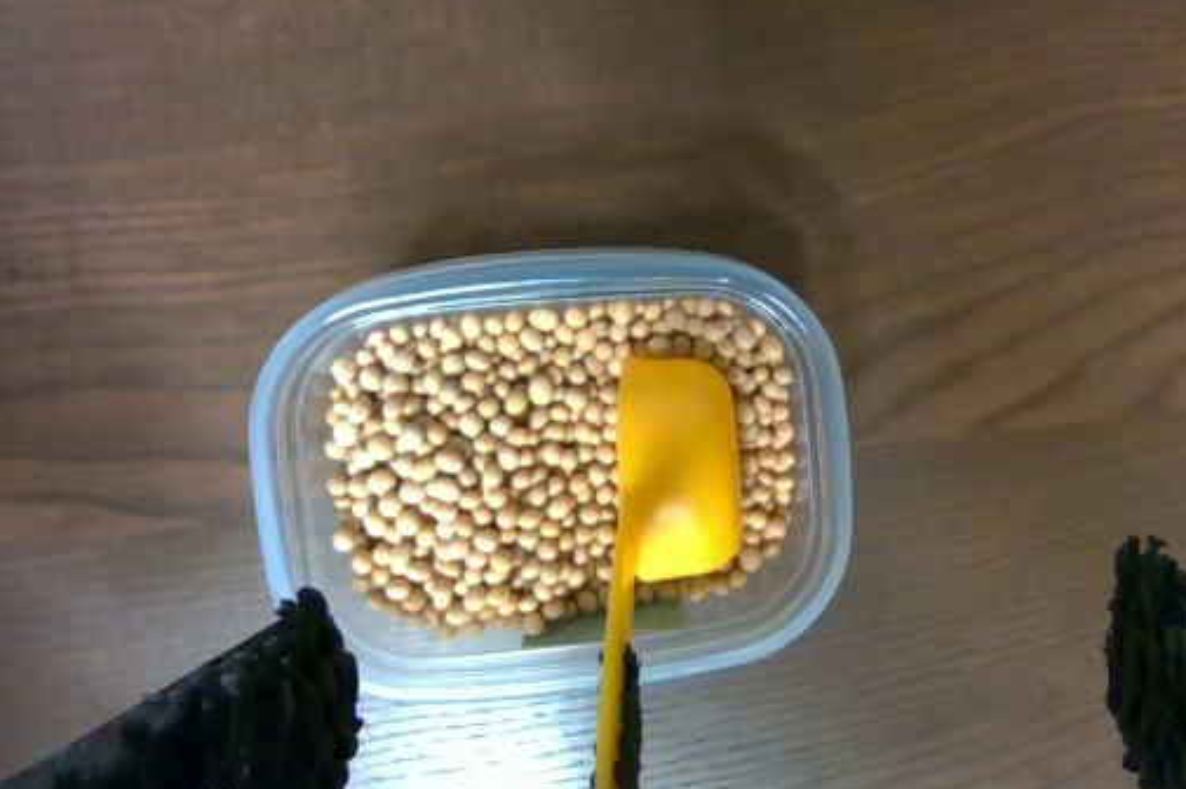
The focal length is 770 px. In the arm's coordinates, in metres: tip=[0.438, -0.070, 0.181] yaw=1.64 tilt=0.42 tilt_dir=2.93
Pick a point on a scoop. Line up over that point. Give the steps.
Scoop: pixel (675, 426)
Where the gripper would land: (651, 490)
Error right in the picture ~ 0.007 m
Error up in the picture ~ 0.018 m
Picture right, in the arm's axes = (cos(yaw), sin(yaw)) = (cos(1.64), sin(1.64)) = (-0.069, 0.998)
Picture up, in the arm's axes = (-sin(yaw), cos(yaw)) = (-0.998, -0.069)
Move = error right * picture right + error up * picture up = 0.007 * (-0.069, 0.998) + 0.018 * (-0.998, -0.069) = (-0.018, 0.006) m
Target = tip + move = (0.438, -0.070) + (-0.018, 0.006) = (0.420, -0.064) m
Length of the move = sqrt((-0.018)**2 + 0.006**2) = 0.019 m
Already lined up (within 0.02 m)? 0.019 < 0.02, so yes
